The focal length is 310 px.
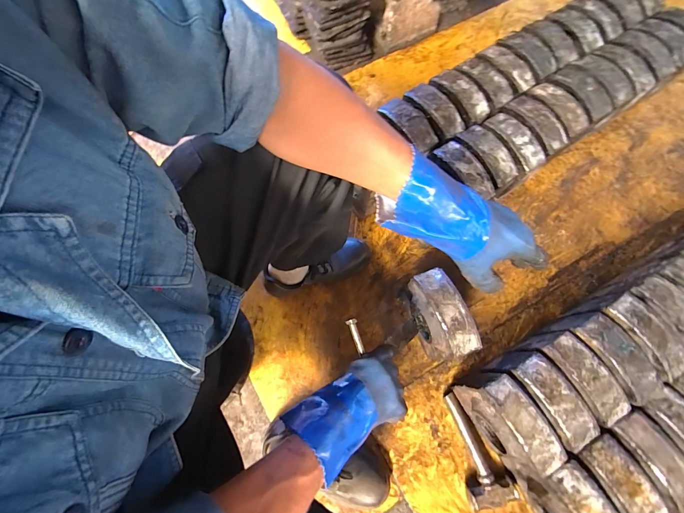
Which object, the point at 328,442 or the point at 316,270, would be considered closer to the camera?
the point at 328,442

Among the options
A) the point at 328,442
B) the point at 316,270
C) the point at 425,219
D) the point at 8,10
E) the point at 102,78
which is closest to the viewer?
the point at 8,10

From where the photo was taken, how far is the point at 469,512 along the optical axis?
2.171ft

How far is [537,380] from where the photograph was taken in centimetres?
56.4

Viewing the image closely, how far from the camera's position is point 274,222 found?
0.440 meters

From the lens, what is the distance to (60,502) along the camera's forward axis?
0.603 feet

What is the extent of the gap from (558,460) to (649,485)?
0.140 metres

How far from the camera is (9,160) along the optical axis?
0.512 feet

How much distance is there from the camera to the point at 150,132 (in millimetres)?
260

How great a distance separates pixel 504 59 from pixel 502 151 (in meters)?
0.277

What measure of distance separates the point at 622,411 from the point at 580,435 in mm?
96

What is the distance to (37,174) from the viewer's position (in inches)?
7.04

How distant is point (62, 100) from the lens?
0.648ft

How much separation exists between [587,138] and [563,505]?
37.90 inches

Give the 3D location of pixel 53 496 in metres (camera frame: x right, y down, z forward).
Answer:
(-0.174, 0.145, 0.184)

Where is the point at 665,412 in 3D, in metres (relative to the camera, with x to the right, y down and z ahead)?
(0.588, 0.284, 0.555)

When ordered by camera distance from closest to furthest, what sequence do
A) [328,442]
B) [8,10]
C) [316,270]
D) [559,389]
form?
[8,10] < [328,442] < [559,389] < [316,270]

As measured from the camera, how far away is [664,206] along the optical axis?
0.866m

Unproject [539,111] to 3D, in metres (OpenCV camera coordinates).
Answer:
(0.474, -0.347, 0.732)

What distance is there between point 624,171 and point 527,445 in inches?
33.67

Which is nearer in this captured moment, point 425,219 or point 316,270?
point 425,219

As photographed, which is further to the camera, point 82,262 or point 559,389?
point 559,389

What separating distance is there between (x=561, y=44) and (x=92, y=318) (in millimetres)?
1125
